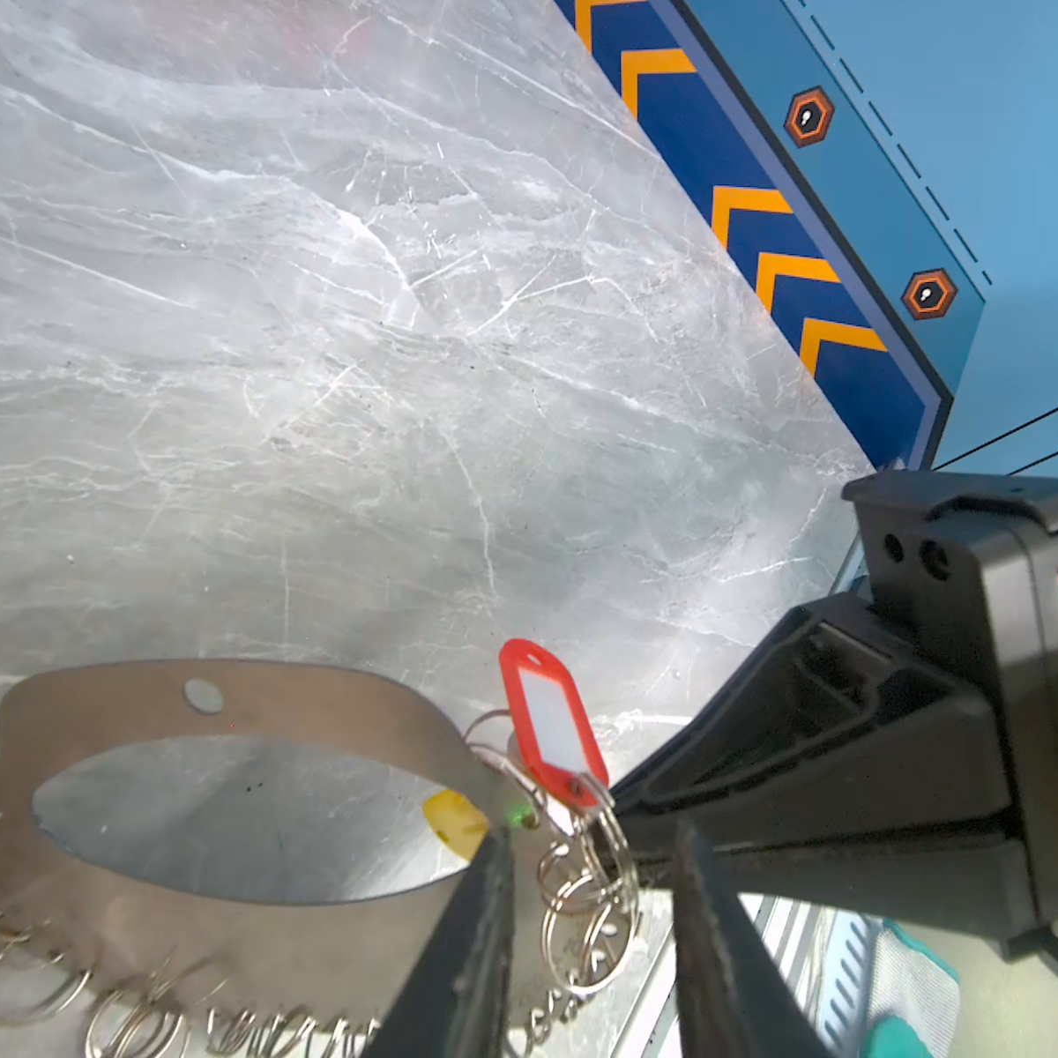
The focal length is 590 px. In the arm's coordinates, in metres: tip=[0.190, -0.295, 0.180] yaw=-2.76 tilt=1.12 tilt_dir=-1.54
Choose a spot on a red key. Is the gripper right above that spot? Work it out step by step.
Red key: pixel (551, 724)
Spot straight below the gripper: (317, 884)
Offset right in the picture: about 0.012 m
Offset up in the picture: about 0.027 m
Picture right, in the arm's axes = (cos(yaw), sin(yaw)) = (cos(-2.76), sin(-2.76)) = (-0.928, -0.372)
Picture up, in the arm's axes = (-sin(yaw), cos(yaw)) = (0.372, -0.928)
Move = offset right * picture right + offset up * picture up = 0.012 * (-0.928, -0.372) + 0.027 * (0.372, -0.928) = (-0.001, -0.030) m
Target = tip + move = (0.190, -0.295) + (-0.001, -0.030) = (0.189, -0.325) m
Distance to move = sqrt((-0.001)^2 + (-0.030)^2) = 0.030 m
Lined up (within 0.02 m)? 0.030 >= 0.02, so no
